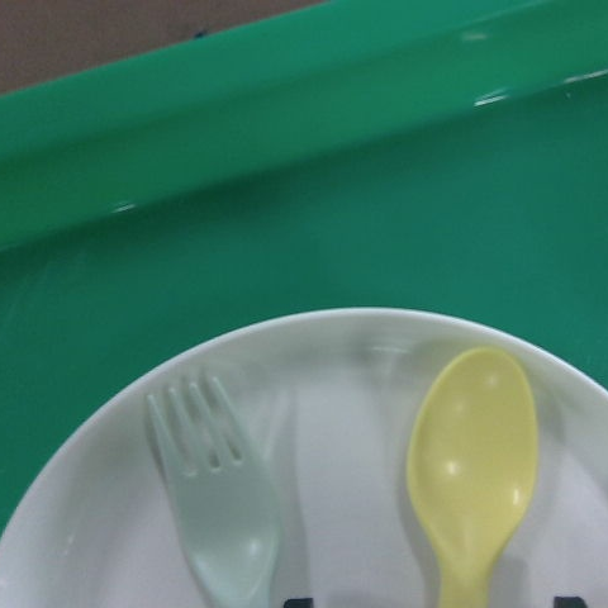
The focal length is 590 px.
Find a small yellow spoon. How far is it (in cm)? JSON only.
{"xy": [471, 471], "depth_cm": 14.6}
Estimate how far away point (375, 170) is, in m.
0.160
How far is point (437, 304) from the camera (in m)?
0.162
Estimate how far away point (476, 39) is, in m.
0.140
